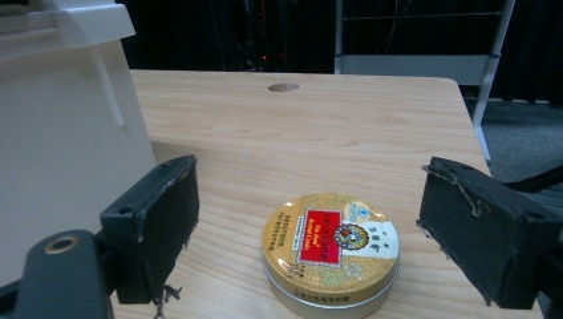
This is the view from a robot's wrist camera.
<question>Work out how far pixel (112, 270) is from the camera's viewpoint.</question>
<answer>I'd say 0.063 meters.</answer>
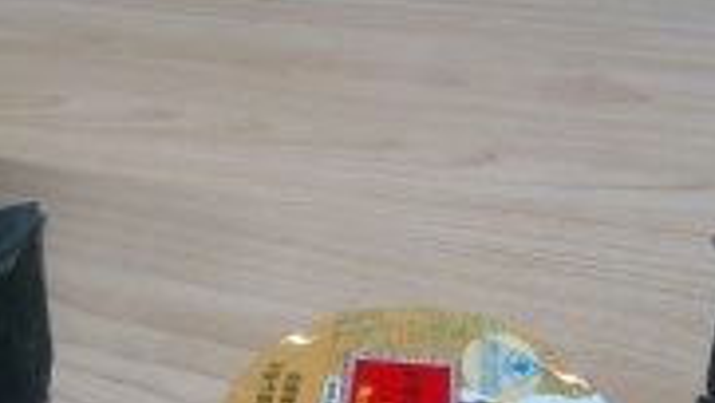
<question>Work out how far pixel (33, 9) is from the camera's viewpoint.</question>
<answer>I'd say 0.427 meters.</answer>
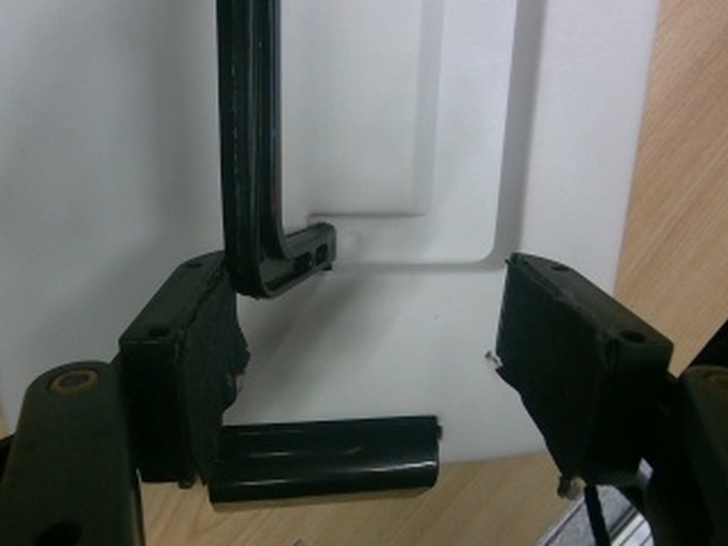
<question>Work out how far pixel (174, 458) is from the camera's viewpoint.</question>
<answer>I'd say 0.072 meters.</answer>
